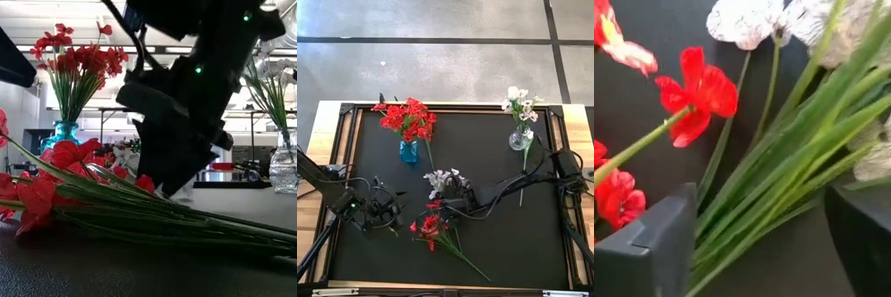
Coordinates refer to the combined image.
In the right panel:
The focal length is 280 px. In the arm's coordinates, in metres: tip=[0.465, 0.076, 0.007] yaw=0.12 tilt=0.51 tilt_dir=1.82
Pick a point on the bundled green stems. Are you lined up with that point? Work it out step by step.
Bundled green stems: pixel (782, 166)
Spot straight below the gripper: (773, 196)
Offset right in the picture ≈ 0.003 m
Offset up in the picture ≈ 0.011 m
Picture right, in the arm's axes = (cos(yaw), sin(yaw)) = (cos(0.12), sin(0.12)) = (0.993, 0.120)
Picture up, in the arm's axes = (-sin(yaw), cos(yaw)) = (-0.120, 0.993)
Move = offset right · picture right + offset up · picture up = 0.003 · (0.993, 0.120) + 0.011 · (-0.120, 0.993) = (0.002, 0.011) m
New position = tip + move = (0.465, 0.076) + (0.002, 0.011) = (0.467, 0.087) m
Length of the move = √(0.002² + 0.011²) = 0.011 m
Lined up (within 0.02 m)? 0.011 < 0.02, so yes
